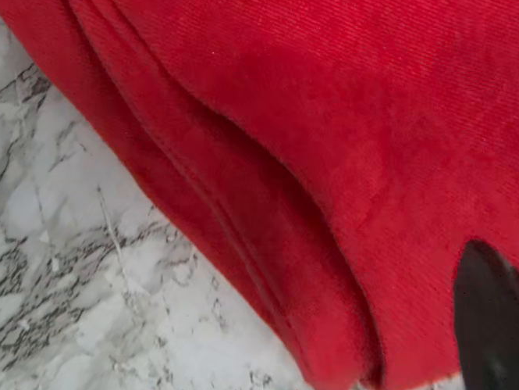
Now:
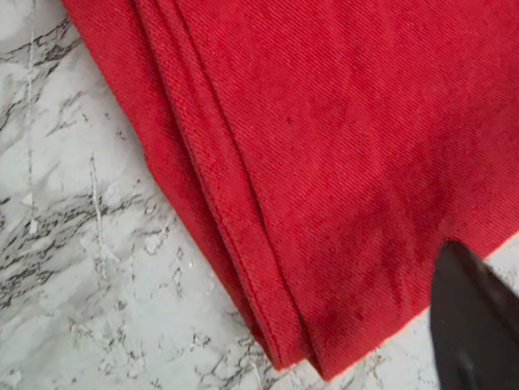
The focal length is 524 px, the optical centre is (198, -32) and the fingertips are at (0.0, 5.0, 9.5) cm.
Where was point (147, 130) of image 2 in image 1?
[127, 149]
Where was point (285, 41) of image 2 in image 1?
[275, 25]
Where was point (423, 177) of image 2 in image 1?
out of view
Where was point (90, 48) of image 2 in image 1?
[47, 72]
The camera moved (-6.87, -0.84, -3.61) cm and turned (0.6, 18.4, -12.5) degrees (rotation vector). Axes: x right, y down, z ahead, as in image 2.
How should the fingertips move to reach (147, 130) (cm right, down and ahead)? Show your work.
In image 1: (127, 149)
Lens distortion: small
With the camera's turn undone = (127, 149) rotated by (-0.6, -18.4, 12.5) degrees = (-103, 135)
Parallax in x = -103 - 147 = -250 px
Pixels from centre = -103 - 198 = -301 px
Depth = (focal length * move right - pixels from centre * move ahead) / parallax = (524 * (-6.87) - (-301) * (-3.61)) / (-250) = (-3599.88 - 1086.61) / (-250) = -4686.49 / (-250) = 18.7 cm
Right of the camera ≈ -1.8 cm
Down from the camera ≈ 5.5 cm
Offset = (right, down, depth) - fingertips = (-1.8, 5.5, 18.7) - (0.0, 5.0, 9.5) = (-1.8, 0.5, 9.2) cm
Would the fingertips close on that exact spot? no
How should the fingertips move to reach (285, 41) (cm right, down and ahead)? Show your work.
In image 1: (275, 25)
Lens distortion: small
With the camera's turn undone = (275, 25) rotated by (-0.6, -18.4, 12.5) degrees = (92, 28)
Parallax in x = 92 - 285 = -193 px
Pixels from centre = 92 - 198 = -106 px
Depth = (focal length * move right - pixels from centre * move ahead) / parallax = (524 * (-6.87) - (-106) * (-3.61)) / (-193) = (-3599.88 - 382.66) / (-193) = -3982.54 / (-193) = 20.6 cm
Right of the camera ≈ 3.4 cm
Down from the camera ≈ 2.7 cm
Offset = (right, down, depth) - fingertips = (3.4, 2.7, 20.6) - (0.0, 5.0, 9.5) = (3.4, -2.3, 11.1) cm
Would the fingertips close on that exact spot? no
